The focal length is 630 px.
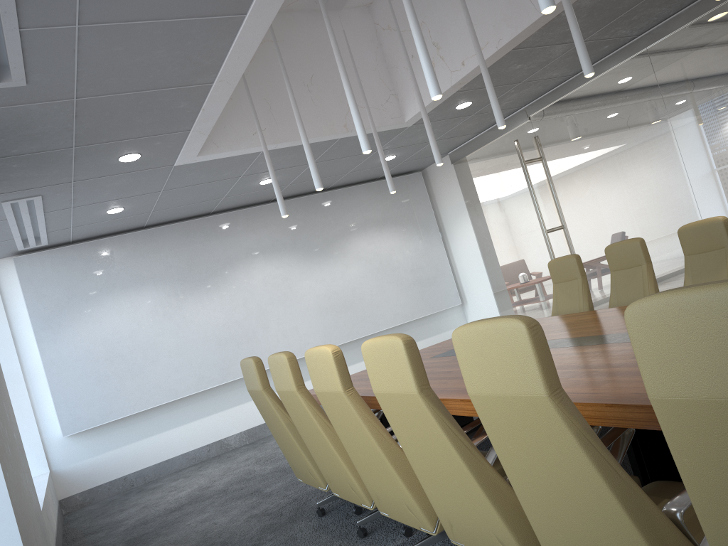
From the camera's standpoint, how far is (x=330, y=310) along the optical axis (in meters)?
10.1

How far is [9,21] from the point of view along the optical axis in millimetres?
3260

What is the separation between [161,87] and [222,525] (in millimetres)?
3798

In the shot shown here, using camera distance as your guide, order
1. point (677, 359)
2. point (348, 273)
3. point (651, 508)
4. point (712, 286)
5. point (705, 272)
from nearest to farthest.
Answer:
1. point (712, 286)
2. point (677, 359)
3. point (651, 508)
4. point (705, 272)
5. point (348, 273)

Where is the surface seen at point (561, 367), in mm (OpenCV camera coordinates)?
(1121, 533, 3569)

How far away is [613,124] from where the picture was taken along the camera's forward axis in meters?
7.68

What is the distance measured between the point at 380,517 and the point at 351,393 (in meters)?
1.72

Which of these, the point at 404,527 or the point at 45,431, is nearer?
the point at 404,527

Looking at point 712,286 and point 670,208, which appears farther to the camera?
point 670,208

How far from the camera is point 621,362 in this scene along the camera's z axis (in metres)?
3.23

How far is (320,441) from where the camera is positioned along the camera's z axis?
164 inches

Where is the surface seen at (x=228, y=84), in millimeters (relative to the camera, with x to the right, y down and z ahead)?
(-1059, -1470, 4928)

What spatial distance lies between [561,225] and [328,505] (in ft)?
17.5

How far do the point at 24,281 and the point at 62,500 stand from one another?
9.58 feet

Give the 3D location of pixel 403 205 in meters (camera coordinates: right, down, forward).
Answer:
(0.69, -1.19, 11.02)

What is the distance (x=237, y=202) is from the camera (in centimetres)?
950

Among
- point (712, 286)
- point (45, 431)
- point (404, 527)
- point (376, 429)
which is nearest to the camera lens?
point (712, 286)

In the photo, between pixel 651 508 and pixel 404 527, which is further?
pixel 404 527

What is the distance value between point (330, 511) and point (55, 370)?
500 centimetres

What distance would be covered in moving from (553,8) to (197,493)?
20.8 ft

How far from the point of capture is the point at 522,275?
9.79 meters

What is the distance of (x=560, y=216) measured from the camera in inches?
347

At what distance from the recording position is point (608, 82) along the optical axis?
759 cm
